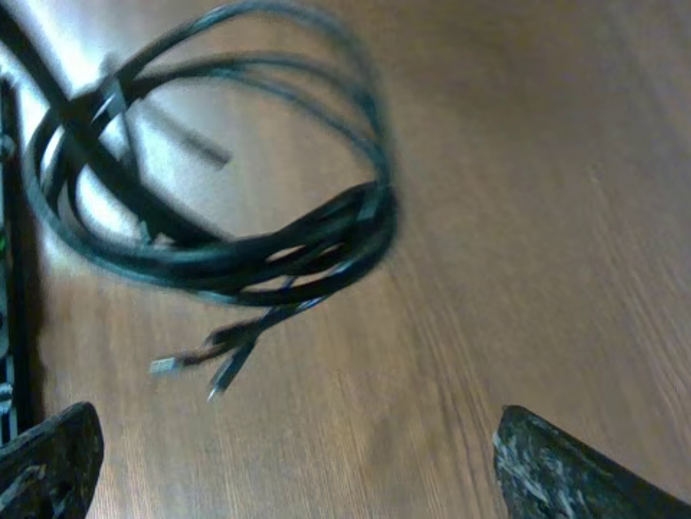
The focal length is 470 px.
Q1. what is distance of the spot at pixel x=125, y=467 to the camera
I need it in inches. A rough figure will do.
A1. 14 inches from the camera.

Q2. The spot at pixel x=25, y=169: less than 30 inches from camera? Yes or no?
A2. Yes.

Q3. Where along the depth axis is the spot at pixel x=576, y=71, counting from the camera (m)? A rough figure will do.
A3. Depth: 0.45 meters.

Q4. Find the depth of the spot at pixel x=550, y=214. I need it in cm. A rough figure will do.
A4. The depth is 41 centimeters.

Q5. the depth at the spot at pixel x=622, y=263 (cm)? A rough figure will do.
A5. 40 centimeters or so.

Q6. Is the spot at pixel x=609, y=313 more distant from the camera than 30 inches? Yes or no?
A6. No.

